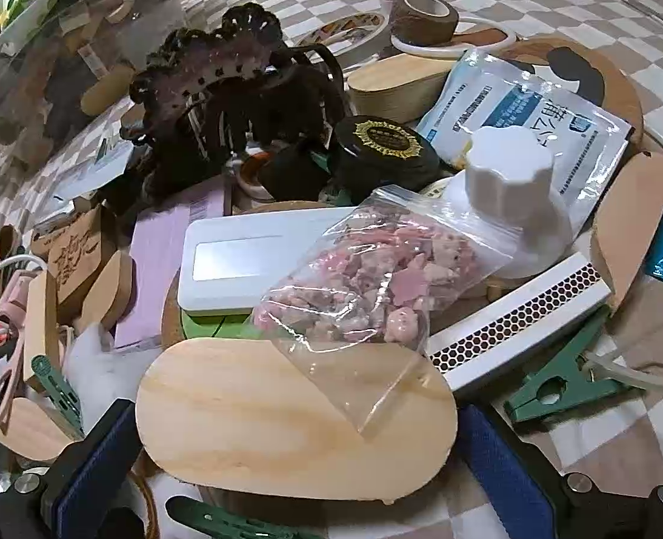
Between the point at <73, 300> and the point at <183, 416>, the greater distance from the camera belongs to the point at <73, 300>.
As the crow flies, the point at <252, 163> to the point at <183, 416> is 15.4cm.
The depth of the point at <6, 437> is 12.9cm.
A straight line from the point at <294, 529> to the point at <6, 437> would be 16.5cm long.
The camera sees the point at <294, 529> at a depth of 10.2cm.
